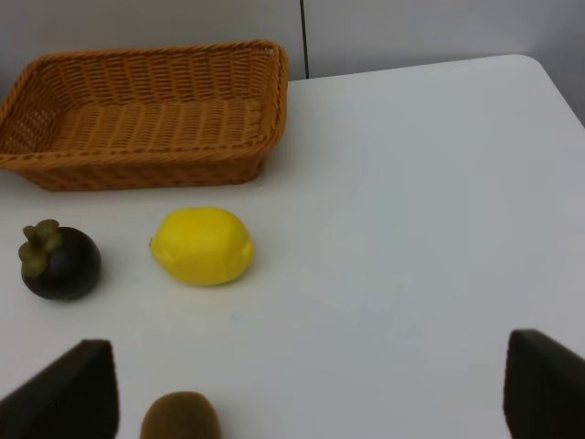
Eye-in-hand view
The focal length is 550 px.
How wide does the hand have to open to take the lemon? A rough figure will do.
84 mm

Determine the distance from the lemon at (202, 244) to the tan basket at (174, 116). A rough figure will do.
250 mm

